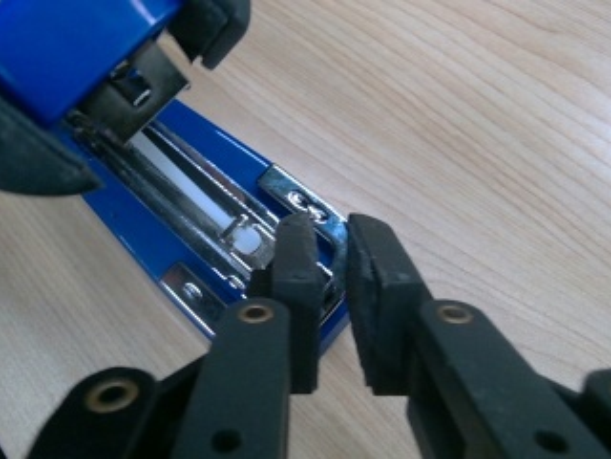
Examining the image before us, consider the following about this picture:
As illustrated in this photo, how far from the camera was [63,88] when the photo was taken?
46 mm

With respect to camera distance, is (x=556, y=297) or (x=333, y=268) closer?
(x=333, y=268)

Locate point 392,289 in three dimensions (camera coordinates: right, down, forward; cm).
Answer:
(1.4, 0.9, 6.5)

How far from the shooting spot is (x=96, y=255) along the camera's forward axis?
0.147 meters

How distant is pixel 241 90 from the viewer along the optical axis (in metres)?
0.176

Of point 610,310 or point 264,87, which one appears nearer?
point 610,310

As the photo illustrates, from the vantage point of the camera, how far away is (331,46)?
184mm

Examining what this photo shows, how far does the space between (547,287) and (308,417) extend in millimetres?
86

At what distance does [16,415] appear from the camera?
126 millimetres

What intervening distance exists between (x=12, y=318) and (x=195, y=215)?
0.244 ft

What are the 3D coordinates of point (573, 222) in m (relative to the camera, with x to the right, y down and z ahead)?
(0.092, -0.002, 0.144)

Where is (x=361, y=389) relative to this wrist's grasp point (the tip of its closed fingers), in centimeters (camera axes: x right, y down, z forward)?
(1.0, 4.1, 1.2)

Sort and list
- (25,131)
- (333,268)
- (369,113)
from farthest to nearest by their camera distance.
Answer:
(369,113) → (333,268) → (25,131)

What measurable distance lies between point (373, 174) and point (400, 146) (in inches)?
0.66

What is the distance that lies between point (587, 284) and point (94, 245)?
0.168m

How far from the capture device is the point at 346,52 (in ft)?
0.597

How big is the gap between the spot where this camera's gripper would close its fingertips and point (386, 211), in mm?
45

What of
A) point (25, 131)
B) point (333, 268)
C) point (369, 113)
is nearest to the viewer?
point (25, 131)

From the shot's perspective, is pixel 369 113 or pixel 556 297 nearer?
pixel 556 297

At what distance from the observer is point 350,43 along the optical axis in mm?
184

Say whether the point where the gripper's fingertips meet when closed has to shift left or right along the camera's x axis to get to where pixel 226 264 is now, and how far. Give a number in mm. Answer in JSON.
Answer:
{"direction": "left", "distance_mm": 30}

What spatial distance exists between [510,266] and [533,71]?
8.9 cm

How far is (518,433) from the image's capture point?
41mm

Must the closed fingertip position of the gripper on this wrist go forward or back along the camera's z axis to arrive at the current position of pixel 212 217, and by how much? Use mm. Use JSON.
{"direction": "forward", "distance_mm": 18}

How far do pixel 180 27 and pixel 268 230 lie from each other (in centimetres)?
7.1

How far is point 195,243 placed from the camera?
0.130 m

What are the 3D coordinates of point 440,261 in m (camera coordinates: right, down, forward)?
(0.045, 0.011, 0.140)
